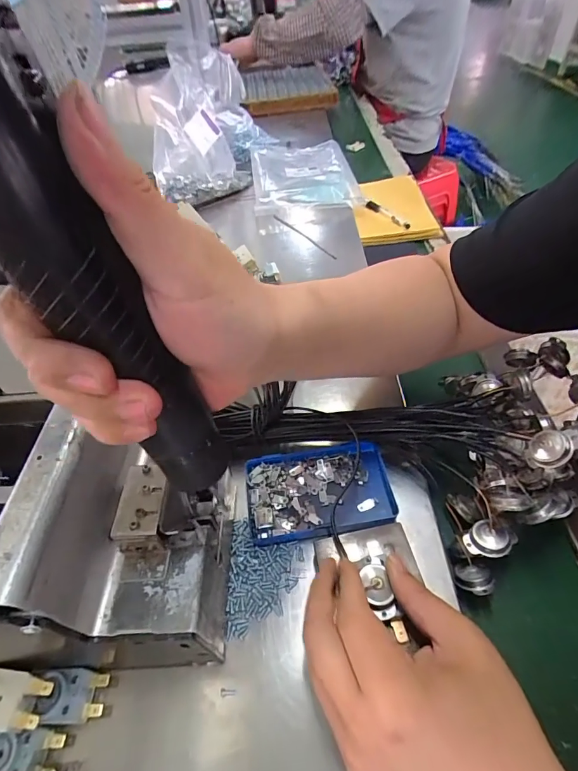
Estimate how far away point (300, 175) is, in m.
0.72
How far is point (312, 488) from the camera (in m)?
0.32
